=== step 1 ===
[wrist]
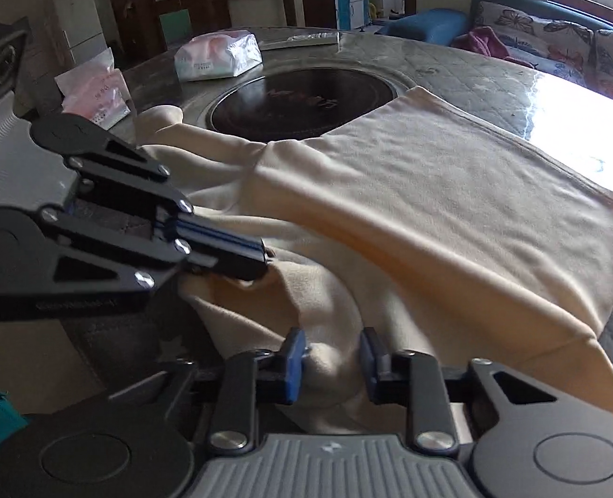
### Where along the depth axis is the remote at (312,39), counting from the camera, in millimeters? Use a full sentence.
The remote at (312,39) appears at a camera distance of 580 mm.

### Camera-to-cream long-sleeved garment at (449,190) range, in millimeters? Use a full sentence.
Looking through the camera, the cream long-sleeved garment at (449,190) is about 253 mm away.

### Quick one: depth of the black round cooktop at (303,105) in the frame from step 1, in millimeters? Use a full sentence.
The black round cooktop at (303,105) in the frame from step 1 appears at a camera distance of 401 mm.

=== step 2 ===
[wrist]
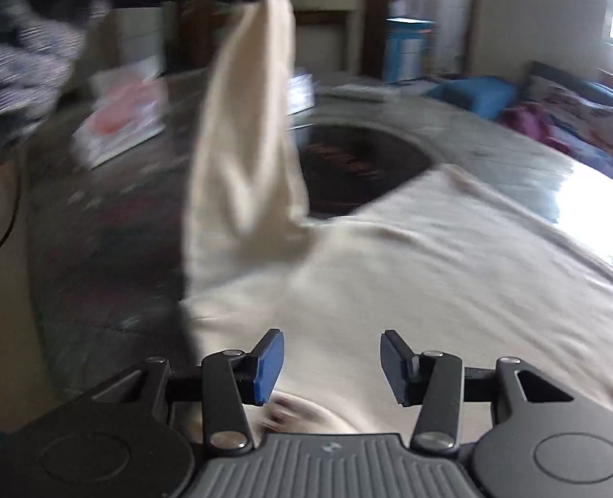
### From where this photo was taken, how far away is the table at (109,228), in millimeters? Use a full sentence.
Looking through the camera, the table at (109,228) is about 297 mm away.

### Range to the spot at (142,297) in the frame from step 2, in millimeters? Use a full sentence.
The depth of the spot at (142,297) in the frame from step 2 is 233 mm.

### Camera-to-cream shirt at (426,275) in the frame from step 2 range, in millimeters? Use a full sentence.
The camera is separated from the cream shirt at (426,275) in the frame from step 2 by 245 mm.

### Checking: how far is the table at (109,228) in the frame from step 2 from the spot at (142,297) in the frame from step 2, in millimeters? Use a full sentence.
The 3D distance between the table at (109,228) in the frame from step 2 and the spot at (142,297) in the frame from step 2 comes to 109 mm.

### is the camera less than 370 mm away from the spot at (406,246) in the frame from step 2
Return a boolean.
true

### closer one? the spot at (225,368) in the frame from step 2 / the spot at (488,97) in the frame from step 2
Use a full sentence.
Comparing how far the spot at (225,368) in the frame from step 2 and the spot at (488,97) in the frame from step 2 are from the camera, the nearer is the spot at (225,368) in the frame from step 2.

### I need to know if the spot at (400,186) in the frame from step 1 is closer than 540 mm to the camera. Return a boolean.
true

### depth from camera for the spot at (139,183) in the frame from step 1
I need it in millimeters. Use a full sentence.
The camera depth at the spot at (139,183) in the frame from step 1 is 165 mm.

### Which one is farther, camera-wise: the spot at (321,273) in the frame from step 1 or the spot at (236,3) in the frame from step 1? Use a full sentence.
Measured from the camera, the farther of the spot at (321,273) in the frame from step 1 and the spot at (236,3) in the frame from step 1 is the spot at (236,3) in the frame from step 1.

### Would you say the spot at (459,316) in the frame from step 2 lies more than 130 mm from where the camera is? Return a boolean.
true

